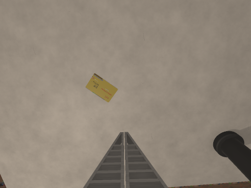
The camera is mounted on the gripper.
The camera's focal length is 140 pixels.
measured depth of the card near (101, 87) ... 16.6 in
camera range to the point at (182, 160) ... 19.3 in
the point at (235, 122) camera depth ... 17.6 in
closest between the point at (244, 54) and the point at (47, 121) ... The point at (244, 54)
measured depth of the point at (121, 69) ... 16.0 in
